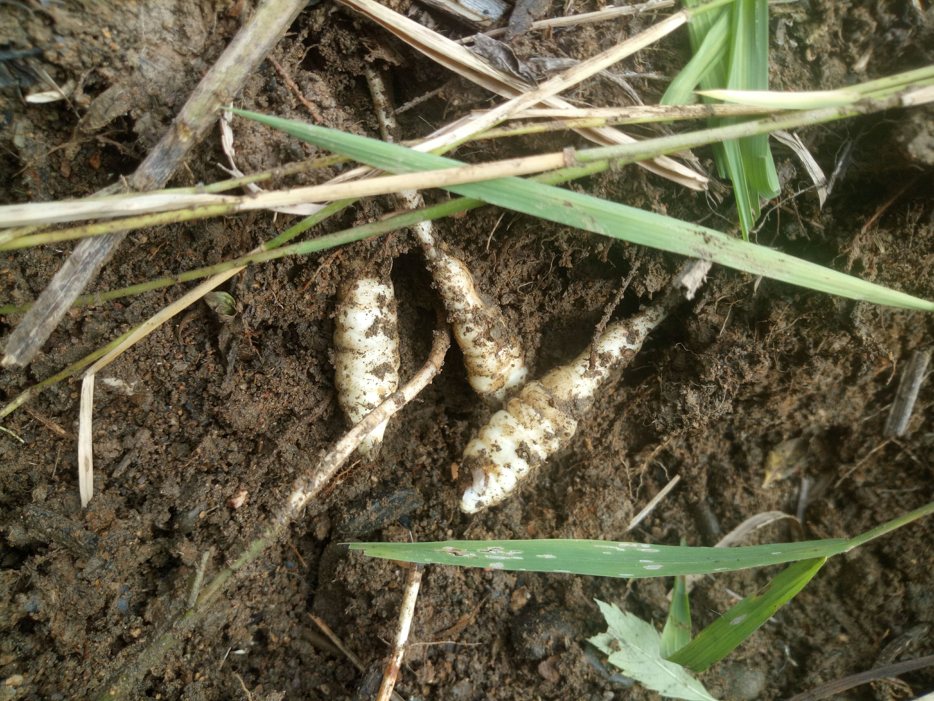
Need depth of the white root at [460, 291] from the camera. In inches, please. 7.5
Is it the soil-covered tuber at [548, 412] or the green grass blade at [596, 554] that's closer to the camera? green grass blade
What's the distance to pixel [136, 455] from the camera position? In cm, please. 18.9
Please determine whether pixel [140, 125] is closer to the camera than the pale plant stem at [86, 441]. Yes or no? Yes.
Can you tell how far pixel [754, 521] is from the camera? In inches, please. 8.9
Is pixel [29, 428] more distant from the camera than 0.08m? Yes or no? Yes.
